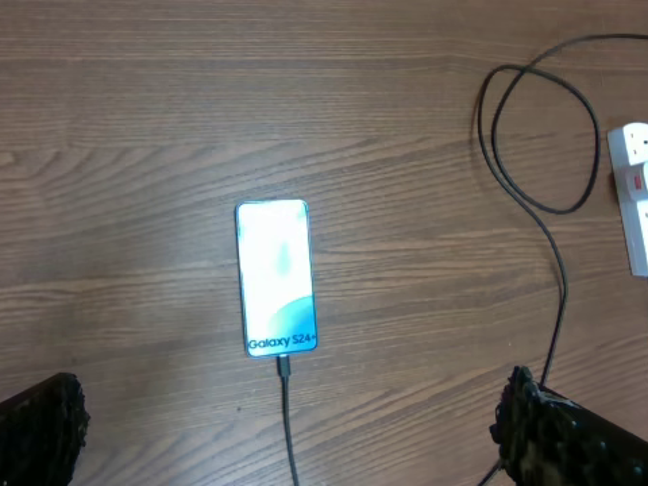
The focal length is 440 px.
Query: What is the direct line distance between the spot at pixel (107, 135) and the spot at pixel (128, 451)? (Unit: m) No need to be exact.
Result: 0.30 m
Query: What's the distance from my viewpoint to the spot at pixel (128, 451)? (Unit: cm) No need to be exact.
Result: 40 cm
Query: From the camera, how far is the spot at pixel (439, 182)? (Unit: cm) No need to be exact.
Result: 53 cm
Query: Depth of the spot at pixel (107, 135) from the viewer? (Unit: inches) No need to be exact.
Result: 16 in
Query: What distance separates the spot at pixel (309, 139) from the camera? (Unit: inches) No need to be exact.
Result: 19 in
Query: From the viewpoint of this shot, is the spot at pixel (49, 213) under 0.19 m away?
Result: no
